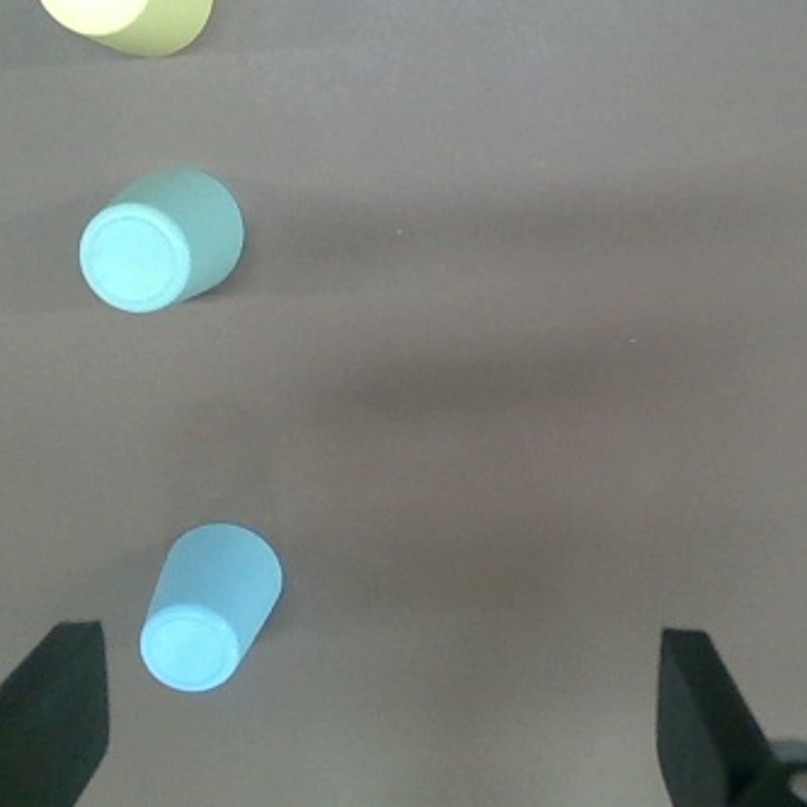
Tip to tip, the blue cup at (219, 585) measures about 10.0 centimetres.
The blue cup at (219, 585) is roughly 6.6 centimetres across.
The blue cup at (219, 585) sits 54.1 centimetres from the camera.
